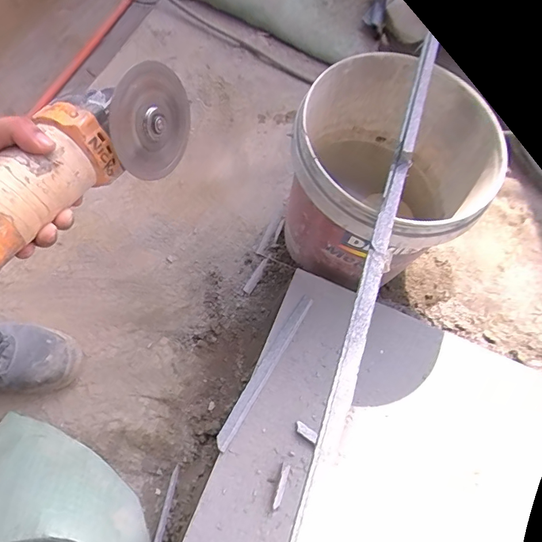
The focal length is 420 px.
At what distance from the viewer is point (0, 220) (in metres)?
0.314

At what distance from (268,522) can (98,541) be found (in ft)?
0.703

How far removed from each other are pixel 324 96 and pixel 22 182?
1.509 ft

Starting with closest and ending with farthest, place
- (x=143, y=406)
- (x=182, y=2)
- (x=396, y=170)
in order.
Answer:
1. (x=396, y=170)
2. (x=143, y=406)
3. (x=182, y=2)

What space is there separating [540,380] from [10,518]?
778 millimetres

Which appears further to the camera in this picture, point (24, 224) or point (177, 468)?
point (177, 468)

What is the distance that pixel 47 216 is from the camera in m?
0.346

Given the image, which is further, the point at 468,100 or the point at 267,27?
the point at 267,27

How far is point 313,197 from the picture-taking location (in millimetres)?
566

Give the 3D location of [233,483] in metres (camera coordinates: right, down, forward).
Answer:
(-0.051, 0.289, 0.574)

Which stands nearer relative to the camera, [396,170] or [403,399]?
[396,170]

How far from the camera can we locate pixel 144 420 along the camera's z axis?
0.690 m

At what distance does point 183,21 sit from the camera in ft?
3.253

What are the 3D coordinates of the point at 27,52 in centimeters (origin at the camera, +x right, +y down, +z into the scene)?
(-62.2, -56.0, 107.9)

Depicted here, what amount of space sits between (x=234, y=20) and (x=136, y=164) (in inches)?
33.09

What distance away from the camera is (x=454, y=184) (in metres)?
0.716

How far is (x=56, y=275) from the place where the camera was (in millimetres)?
762

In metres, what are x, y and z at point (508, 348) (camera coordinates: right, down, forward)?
(0.435, 0.143, 0.771)

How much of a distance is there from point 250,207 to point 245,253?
105 mm

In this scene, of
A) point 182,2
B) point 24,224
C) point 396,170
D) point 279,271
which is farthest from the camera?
point 182,2

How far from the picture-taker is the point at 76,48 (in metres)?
1.188

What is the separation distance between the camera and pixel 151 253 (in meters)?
0.808

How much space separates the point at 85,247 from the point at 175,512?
1.582 feet
